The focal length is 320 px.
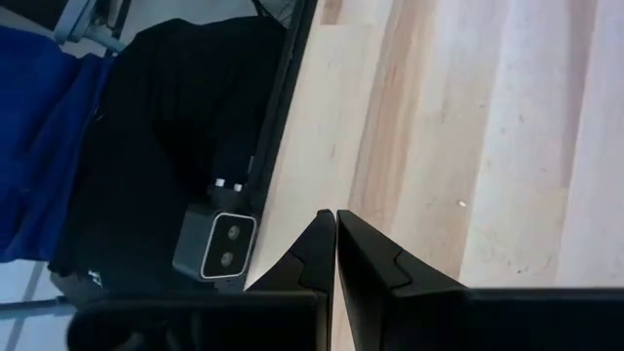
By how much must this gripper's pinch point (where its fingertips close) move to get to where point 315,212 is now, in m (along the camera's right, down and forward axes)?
(-0.007, 0.009, 0.119)

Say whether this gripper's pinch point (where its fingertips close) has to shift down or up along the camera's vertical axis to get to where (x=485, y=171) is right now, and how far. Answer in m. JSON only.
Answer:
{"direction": "up", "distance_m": 0.020}

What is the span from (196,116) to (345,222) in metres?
0.465

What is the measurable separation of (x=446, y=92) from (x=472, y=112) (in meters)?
0.022

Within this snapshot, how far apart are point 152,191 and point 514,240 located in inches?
18.94

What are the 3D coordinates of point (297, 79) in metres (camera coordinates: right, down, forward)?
(-0.010, -0.076, 0.256)

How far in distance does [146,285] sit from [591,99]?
1.694 ft

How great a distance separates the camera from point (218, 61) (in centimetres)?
51.2

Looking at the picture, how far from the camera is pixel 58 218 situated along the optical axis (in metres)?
0.550

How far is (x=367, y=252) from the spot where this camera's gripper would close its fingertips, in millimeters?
33

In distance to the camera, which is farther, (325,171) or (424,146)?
(325,171)

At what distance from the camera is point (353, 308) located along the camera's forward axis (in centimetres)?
9.0

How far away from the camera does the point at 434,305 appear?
0.045 meters

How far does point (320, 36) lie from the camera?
0.839 feet

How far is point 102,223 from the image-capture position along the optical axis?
20.12 inches

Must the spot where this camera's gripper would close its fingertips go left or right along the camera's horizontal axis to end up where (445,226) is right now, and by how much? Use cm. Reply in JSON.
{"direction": "right", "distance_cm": 7.2}

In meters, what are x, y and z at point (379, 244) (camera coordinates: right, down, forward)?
(0.018, 0.018, 0.081)

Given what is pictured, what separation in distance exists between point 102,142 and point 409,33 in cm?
55.3

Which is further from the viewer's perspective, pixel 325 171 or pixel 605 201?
pixel 325 171

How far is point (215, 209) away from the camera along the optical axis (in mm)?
202

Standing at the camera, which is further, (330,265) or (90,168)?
(90,168)

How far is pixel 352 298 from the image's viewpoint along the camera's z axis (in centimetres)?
9.1

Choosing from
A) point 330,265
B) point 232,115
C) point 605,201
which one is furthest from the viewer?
point 232,115

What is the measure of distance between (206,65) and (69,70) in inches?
10.84

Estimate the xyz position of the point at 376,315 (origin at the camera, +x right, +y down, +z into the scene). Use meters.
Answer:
(0.015, 0.032, 0.071)

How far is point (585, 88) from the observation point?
18.0 cm

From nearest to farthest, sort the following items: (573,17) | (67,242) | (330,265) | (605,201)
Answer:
(330,265)
(605,201)
(573,17)
(67,242)
